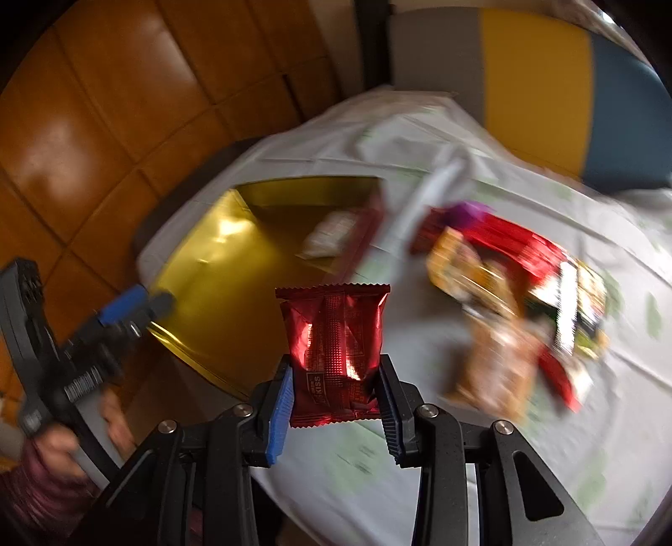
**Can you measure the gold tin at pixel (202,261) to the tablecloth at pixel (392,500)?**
Approximately 409 millimeters.

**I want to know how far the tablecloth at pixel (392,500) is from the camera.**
Approximately 146 millimeters.

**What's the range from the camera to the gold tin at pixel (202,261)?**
Approximately 382 millimeters.

